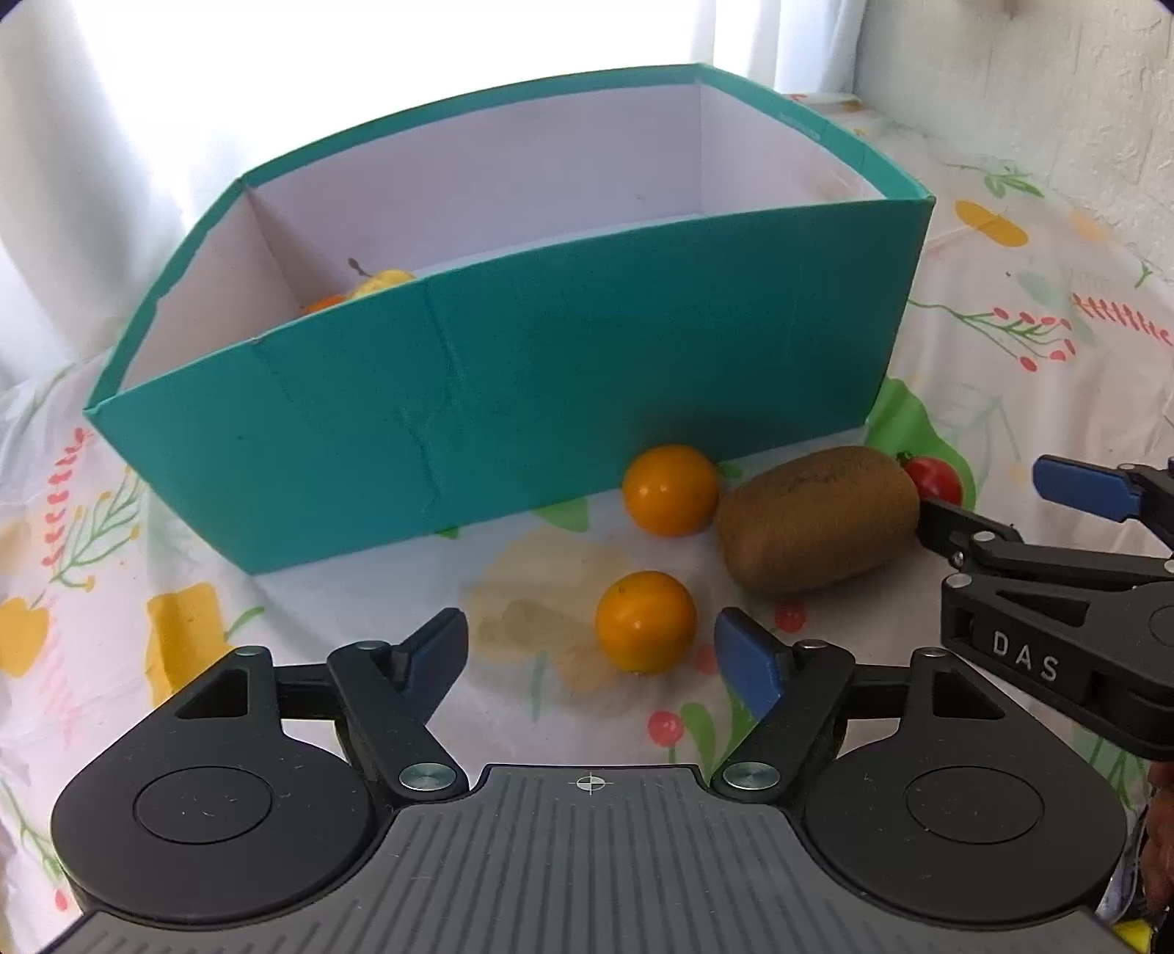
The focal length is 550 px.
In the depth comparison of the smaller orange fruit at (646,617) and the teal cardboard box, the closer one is the teal cardboard box.
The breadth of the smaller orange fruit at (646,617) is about 1.2in.
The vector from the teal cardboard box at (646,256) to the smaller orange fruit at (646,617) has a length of 3.9in.
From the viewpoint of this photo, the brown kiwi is 6.3in away.
